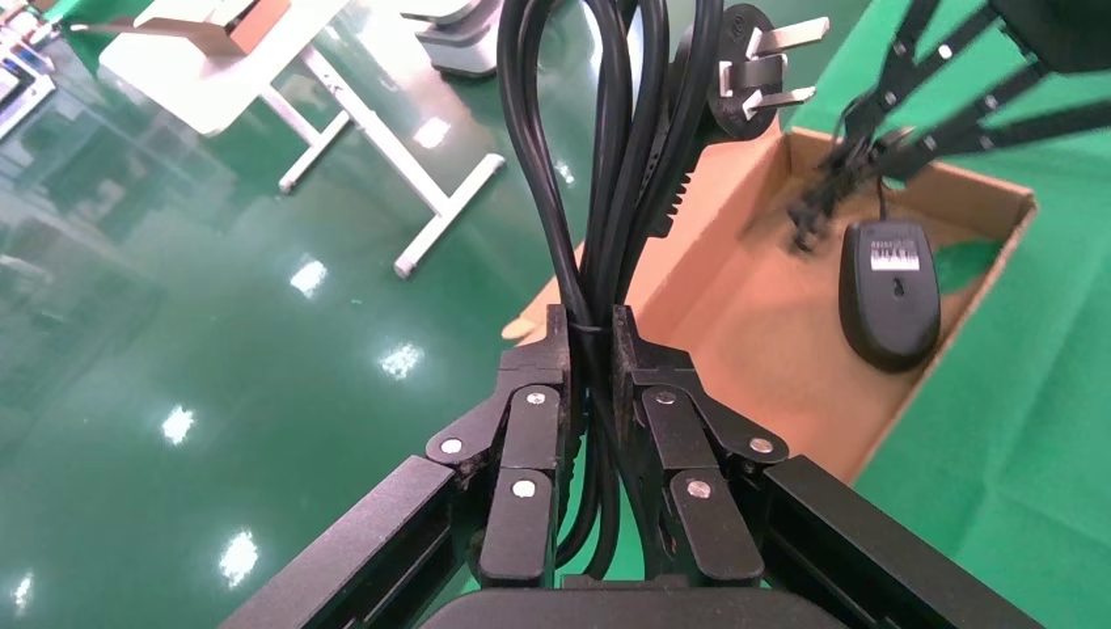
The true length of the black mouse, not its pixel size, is 10.4 cm.
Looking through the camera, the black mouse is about 38.5 cm away.
